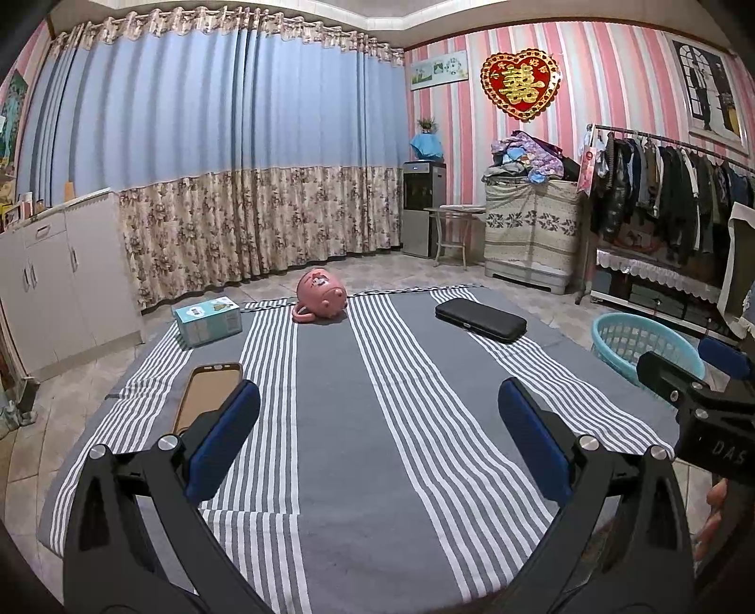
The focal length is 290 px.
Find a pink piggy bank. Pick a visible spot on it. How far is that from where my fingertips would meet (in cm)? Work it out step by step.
Where the fingertips would meet: pixel (376, 376), depth ≈ 13.1 cm
Pink piggy bank: pixel (320, 301), depth ≈ 48.7 cm
Ahead = object depth - fingertip depth = 48.7 - 13.1 = 35.6 cm
Right of the fingertips ≈ -9.6 cm
Down from the fingertips ≈ -3.3 cm
Straight-line distance = sqrt(ahead^2 + right^2 + down^2) = sqrt(35.6^2 + (-9.6)^2 + (-3.3)^2) = 37.0 cm
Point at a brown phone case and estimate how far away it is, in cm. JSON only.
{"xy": [207, 389], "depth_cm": 30.2}
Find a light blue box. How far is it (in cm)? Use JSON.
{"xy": [207, 320], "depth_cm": 41.6}
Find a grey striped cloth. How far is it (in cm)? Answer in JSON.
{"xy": [377, 425], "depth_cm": 27.0}
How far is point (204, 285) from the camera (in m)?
2.091
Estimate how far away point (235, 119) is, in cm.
182.5
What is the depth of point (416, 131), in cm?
293.6
